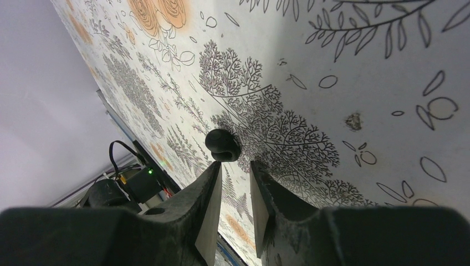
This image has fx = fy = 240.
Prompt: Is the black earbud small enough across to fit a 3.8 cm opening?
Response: Yes.

